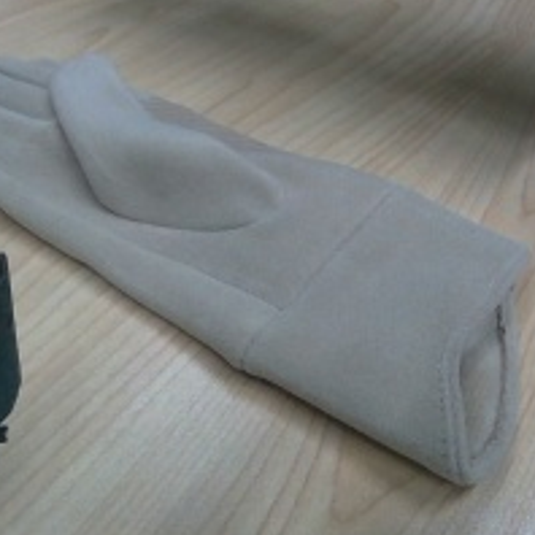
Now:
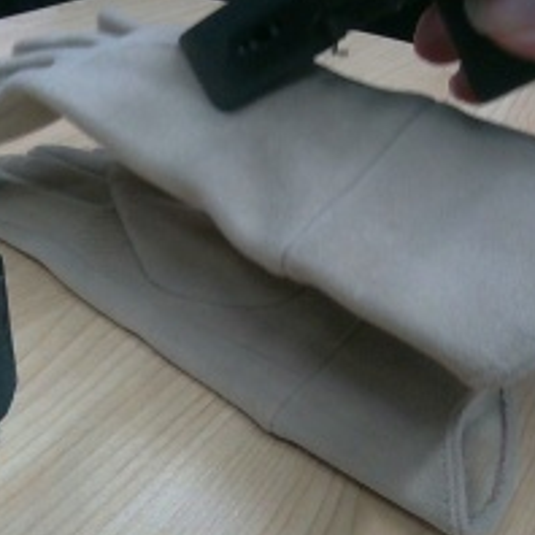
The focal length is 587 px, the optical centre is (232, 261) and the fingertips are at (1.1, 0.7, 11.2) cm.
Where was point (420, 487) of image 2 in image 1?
[413, 427]
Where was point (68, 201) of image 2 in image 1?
[7, 117]
